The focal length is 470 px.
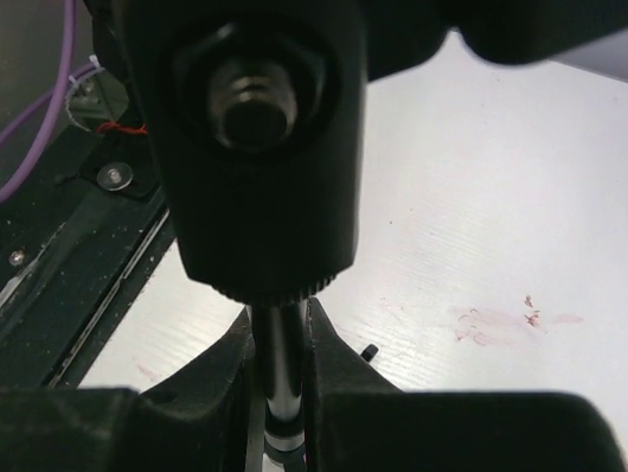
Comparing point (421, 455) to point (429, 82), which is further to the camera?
point (429, 82)

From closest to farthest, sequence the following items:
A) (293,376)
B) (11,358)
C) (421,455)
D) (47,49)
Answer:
1. (421,455)
2. (293,376)
3. (11,358)
4. (47,49)

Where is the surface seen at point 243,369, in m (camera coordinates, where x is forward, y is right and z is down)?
(0.090, -0.014, 0.026)

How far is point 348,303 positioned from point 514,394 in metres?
0.324

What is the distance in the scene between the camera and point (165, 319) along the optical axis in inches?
13.47

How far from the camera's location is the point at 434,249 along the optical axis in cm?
38.4

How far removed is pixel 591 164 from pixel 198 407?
47.3 cm

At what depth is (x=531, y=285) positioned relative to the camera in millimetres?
372

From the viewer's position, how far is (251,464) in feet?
0.314

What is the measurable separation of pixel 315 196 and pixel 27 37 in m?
0.559

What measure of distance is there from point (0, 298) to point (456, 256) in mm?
356

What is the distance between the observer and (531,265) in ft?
1.249

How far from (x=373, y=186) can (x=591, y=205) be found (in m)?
0.194

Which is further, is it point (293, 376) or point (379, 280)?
point (379, 280)

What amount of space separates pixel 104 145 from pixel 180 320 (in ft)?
0.608

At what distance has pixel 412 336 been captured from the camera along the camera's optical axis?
34.5 cm

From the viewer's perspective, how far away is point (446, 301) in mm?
361

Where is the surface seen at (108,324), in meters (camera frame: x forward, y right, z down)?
(0.340, -0.153, 0.066)

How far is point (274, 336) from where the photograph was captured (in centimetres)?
10.1

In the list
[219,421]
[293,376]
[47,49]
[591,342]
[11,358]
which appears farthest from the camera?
[47,49]

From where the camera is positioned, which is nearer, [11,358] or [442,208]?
[11,358]

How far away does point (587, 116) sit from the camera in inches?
18.57

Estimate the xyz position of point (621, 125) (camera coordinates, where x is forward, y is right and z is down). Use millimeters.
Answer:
(468, 307, -110)
